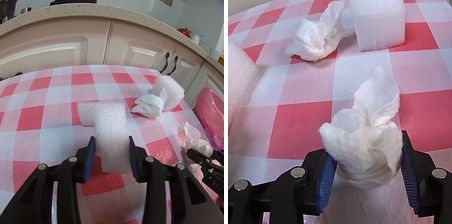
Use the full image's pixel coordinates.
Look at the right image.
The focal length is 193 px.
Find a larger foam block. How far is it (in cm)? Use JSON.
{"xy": [377, 15], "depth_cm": 16.6}
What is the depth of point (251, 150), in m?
0.147
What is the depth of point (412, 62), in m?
0.192
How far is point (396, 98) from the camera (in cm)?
12.4
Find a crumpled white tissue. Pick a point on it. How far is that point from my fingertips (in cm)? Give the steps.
Where the fingertips would meet: pixel (369, 142), depth ≈ 12.9 cm
Crumpled white tissue: pixel (366, 130), depth ≈ 10.1 cm
Ahead = object depth − fingertip depth = 10.1 − 12.9 = -2.8 cm
Right of the fingertips ≈ -0.2 cm
Down from the fingertips ≈ -1.5 cm
Straight-line distance = √(ahead² + right² + down²) = √((-2.8)² + (-0.2)² + (-1.5)²) = 3.2 cm
